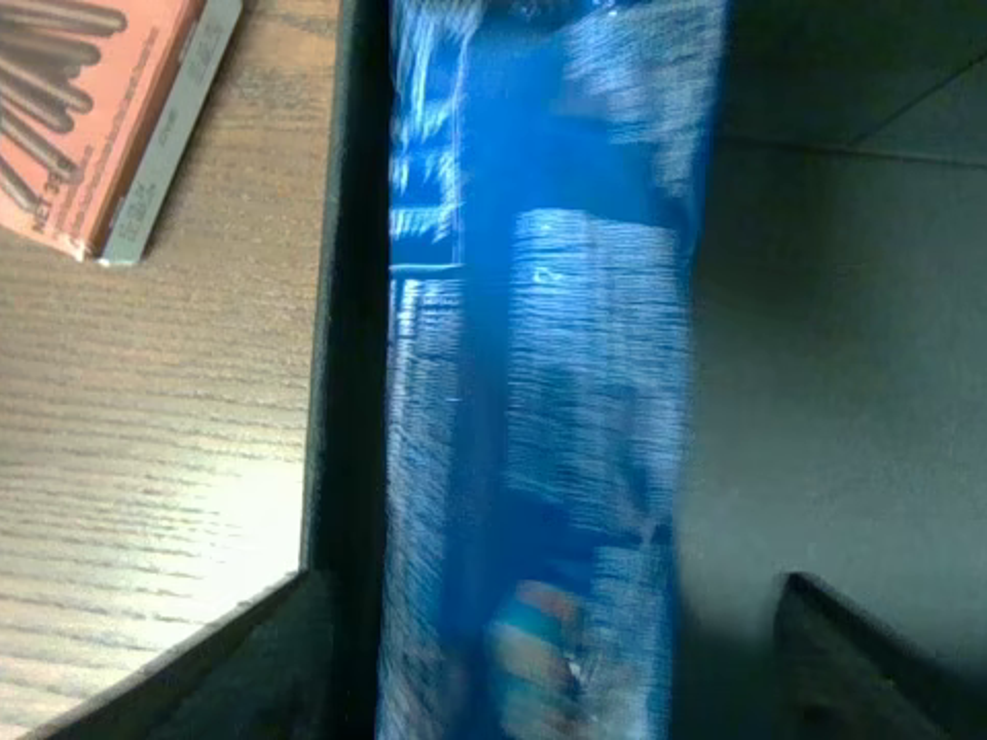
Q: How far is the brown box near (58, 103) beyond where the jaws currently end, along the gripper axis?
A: 8.9 cm
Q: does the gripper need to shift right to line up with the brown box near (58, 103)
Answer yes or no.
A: no
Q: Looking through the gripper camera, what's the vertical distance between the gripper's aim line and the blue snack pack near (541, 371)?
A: 3.8 cm up
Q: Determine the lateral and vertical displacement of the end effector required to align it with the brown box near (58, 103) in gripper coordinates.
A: 10.9 cm left, 6.1 cm up
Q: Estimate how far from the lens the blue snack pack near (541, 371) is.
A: 7.7 cm
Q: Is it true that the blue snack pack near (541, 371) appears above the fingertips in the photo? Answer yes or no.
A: yes
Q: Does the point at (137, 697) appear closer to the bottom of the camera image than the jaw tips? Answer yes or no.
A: yes
